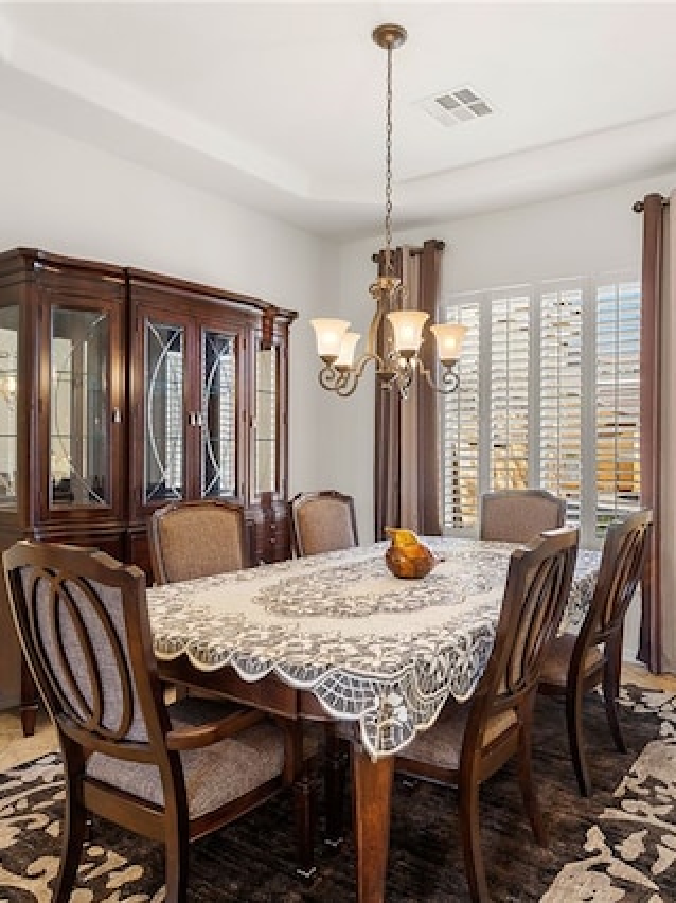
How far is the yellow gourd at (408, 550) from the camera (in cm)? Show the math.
Edge pixels: (384, 559), (438, 559)
Real size: about 19.7 cm
Apparent size = 438 - 384 = 54 px
Focal length: about 700 px
Distance = focal length * real size / apparent size = 700 * 19.7 / 54 = 255.4 cm
